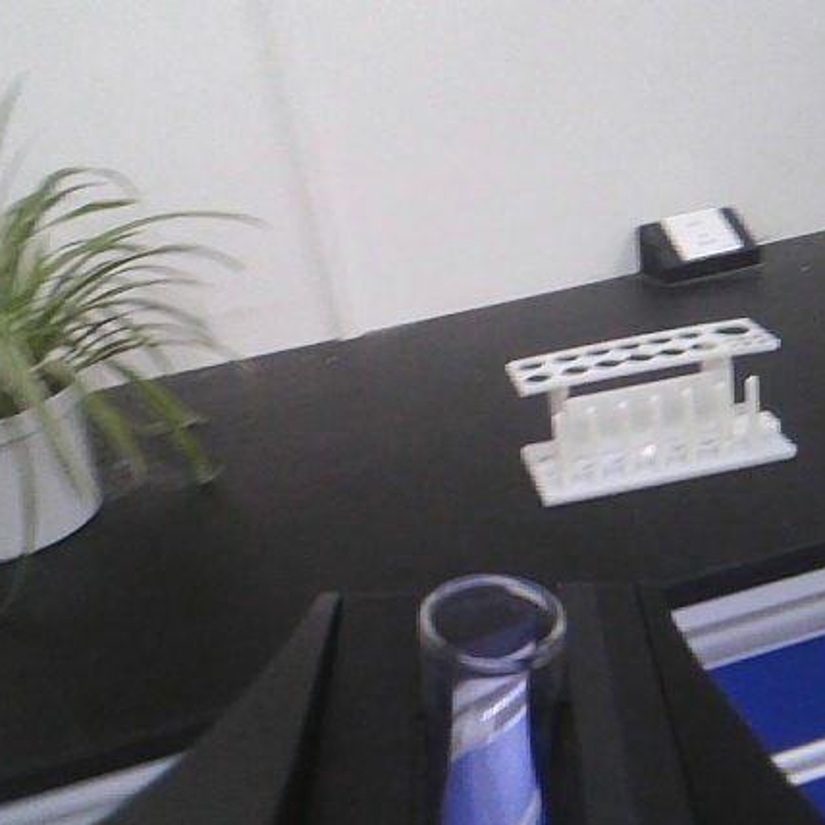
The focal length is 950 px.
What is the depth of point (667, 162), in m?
1.338
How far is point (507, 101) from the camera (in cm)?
124.8
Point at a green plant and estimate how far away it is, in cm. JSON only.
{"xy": [31, 303], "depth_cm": 82.8}
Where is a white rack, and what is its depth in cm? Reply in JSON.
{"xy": [644, 434], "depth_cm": 82.6}
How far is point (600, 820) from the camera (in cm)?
8.0
